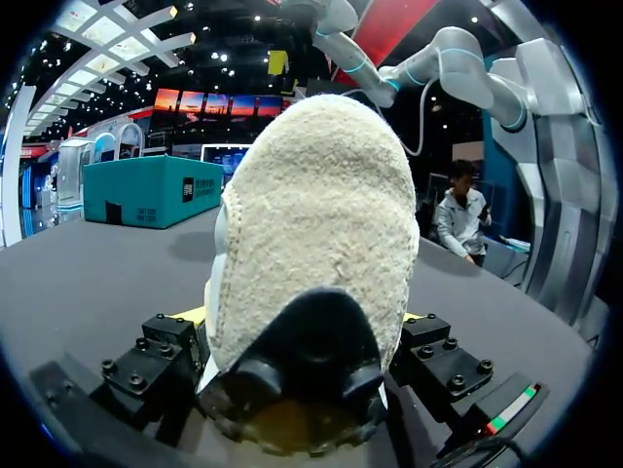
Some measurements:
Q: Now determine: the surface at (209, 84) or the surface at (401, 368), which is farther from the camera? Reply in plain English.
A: Between the surface at (209, 84) and the surface at (401, 368), the more distant from the lens is the surface at (209, 84).
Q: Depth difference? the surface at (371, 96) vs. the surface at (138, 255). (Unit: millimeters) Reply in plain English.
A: Behind the surface at (138, 255), at a greater camera distance, sits the surface at (371, 96), by 381 mm.
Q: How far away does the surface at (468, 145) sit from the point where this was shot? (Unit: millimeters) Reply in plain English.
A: From where the picture was taken, the surface at (468, 145) is about 2996 mm away.
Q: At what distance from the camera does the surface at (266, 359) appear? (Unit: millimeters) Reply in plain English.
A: The distance from the camera to the surface at (266, 359) is 46 mm.
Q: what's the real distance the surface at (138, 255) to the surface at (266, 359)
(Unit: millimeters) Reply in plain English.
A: The 3D distance between the surface at (138, 255) and the surface at (266, 359) comes to 262 mm.
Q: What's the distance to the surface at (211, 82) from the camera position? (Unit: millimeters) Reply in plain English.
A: The surface at (211, 82) sits 3795 mm from the camera.
